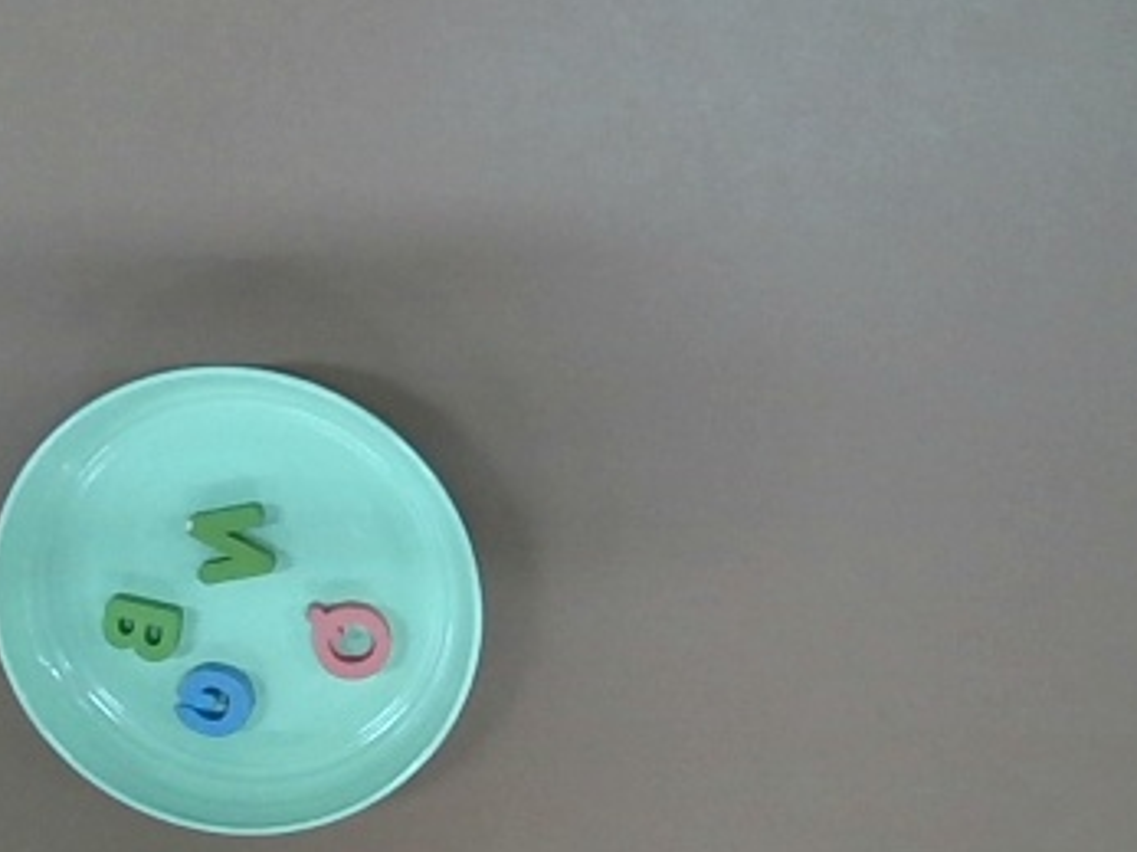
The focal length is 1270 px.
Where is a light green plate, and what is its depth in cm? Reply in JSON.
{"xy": [129, 506], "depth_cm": 51.9}
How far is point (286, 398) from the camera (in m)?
0.497
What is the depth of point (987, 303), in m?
0.490
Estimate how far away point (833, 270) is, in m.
0.489
